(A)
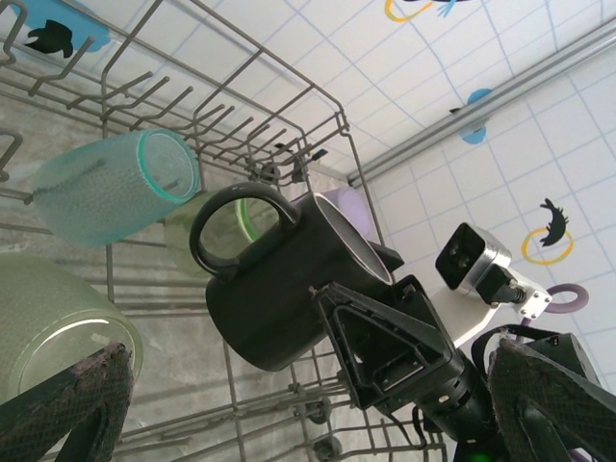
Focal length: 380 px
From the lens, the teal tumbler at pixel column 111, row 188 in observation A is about 246 mm away.
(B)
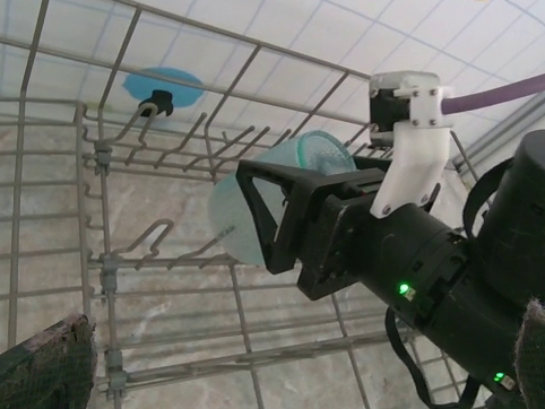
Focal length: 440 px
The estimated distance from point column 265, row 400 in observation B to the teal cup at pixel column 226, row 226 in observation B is 172 mm.
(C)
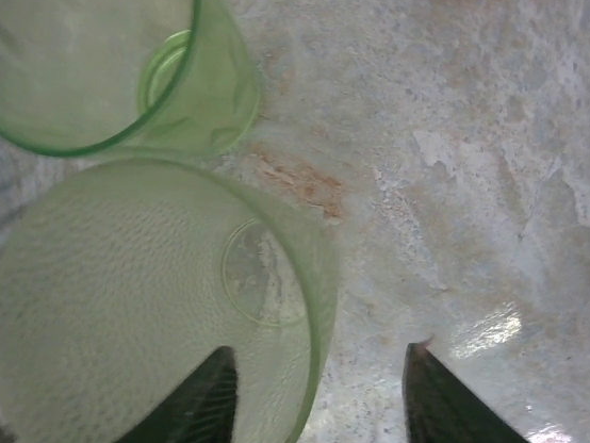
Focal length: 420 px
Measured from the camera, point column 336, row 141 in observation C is 195 mm away.
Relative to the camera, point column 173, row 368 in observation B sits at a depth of 367 mm.
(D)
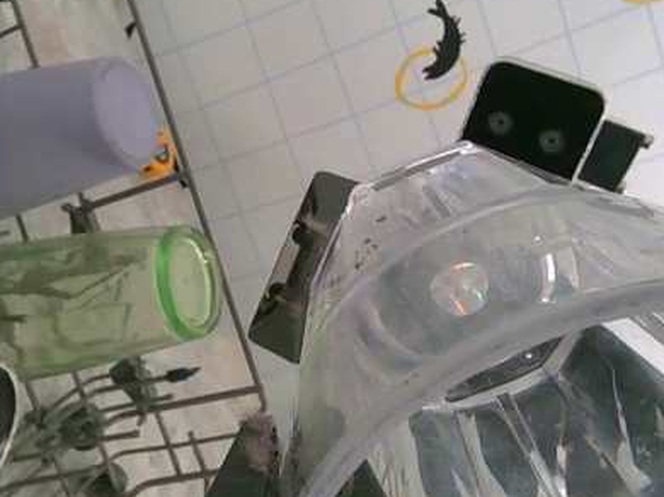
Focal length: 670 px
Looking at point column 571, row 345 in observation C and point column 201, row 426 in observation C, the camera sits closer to point column 201, row 426 in observation C.
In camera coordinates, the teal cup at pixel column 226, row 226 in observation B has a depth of 334 mm.
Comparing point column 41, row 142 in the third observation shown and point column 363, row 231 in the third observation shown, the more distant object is point column 363, row 231 in the third observation shown.
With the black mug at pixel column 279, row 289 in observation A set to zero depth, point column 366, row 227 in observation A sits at 176 mm.
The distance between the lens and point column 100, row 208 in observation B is 418 mm.
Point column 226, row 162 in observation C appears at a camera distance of 207 mm.
